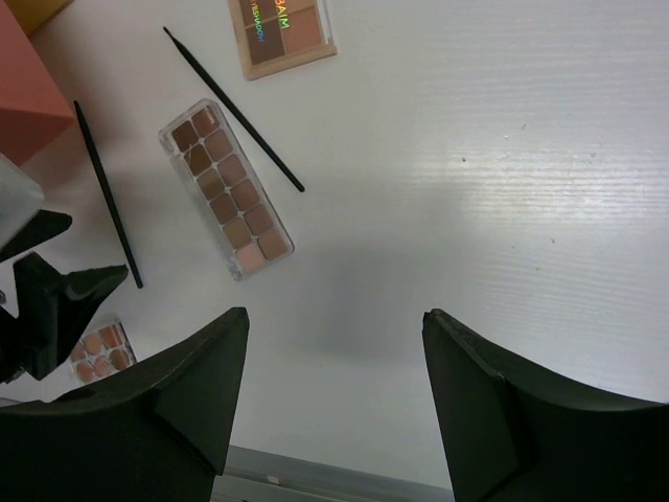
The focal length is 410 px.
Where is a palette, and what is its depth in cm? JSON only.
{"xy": [212, 166], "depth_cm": 31.2}
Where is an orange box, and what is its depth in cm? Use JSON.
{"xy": [36, 112], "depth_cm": 23.6}
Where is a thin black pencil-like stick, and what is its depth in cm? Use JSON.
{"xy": [182, 49], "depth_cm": 30.5}
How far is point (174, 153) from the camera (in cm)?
31.9
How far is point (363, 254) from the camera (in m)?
0.294
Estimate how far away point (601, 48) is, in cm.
24.3
